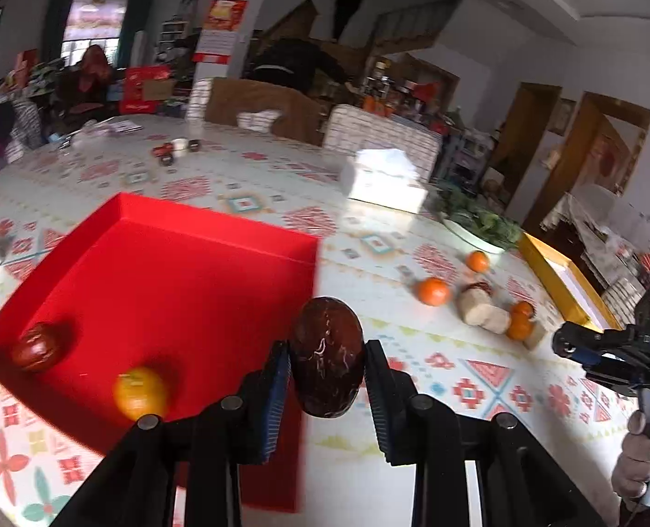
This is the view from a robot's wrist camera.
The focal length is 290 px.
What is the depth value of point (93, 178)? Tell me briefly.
About 321 mm.
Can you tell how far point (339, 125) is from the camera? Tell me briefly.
893 mm or so.
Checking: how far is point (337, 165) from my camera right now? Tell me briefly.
About 623 mm from the camera.
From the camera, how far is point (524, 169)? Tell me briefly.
Its depth is about 2658 mm.
